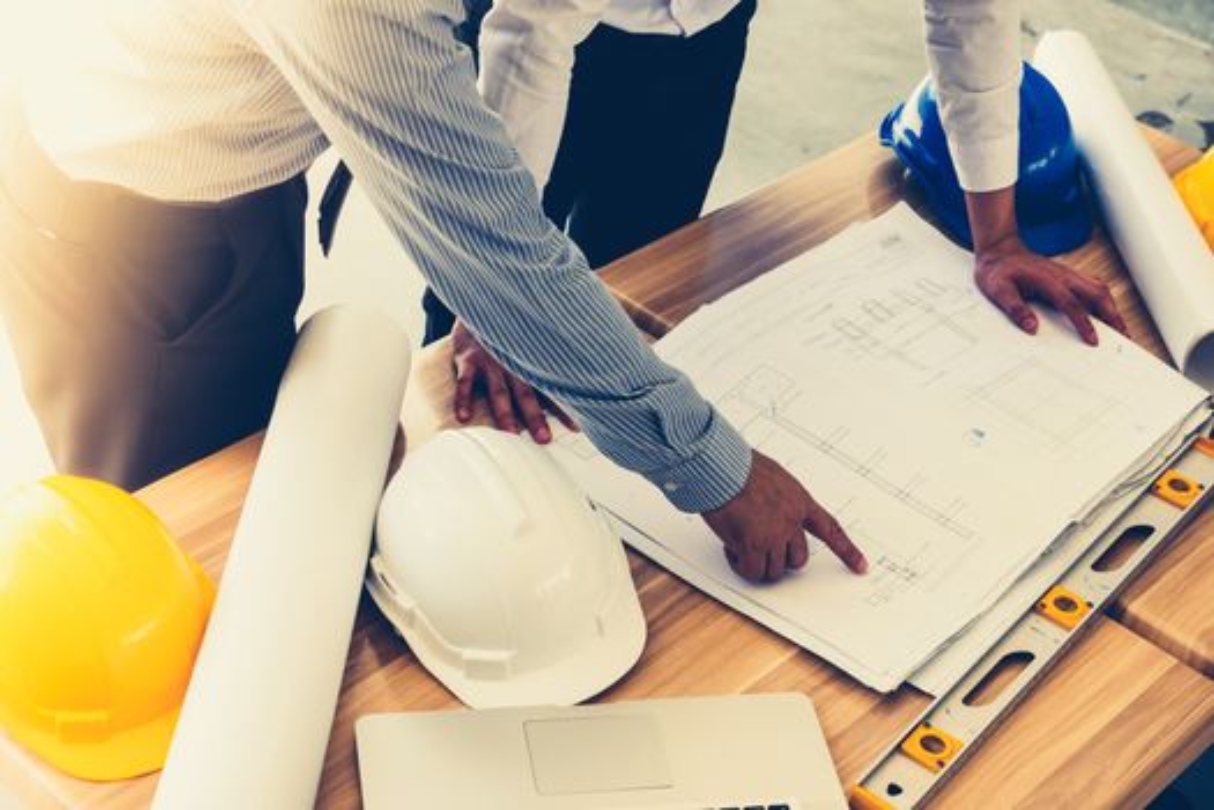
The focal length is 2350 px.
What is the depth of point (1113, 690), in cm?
209.7
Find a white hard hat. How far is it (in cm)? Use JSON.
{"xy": [502, 575], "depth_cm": 199.8}
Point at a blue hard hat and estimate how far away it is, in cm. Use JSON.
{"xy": [1039, 165], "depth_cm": 267.6}
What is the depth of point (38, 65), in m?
2.35
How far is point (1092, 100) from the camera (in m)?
2.79
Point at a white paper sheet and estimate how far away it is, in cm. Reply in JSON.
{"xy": [898, 438], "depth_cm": 232.5}
